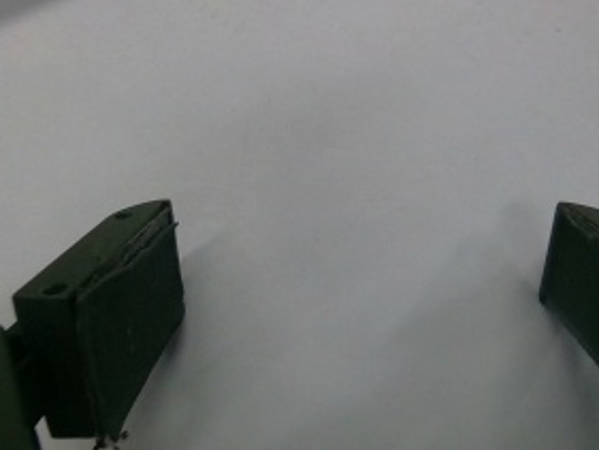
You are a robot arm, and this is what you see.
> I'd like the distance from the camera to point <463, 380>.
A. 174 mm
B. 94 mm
B. 94 mm
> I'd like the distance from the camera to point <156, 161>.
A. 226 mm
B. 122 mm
B. 122 mm
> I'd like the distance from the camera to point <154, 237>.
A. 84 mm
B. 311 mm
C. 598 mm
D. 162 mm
A. 84 mm
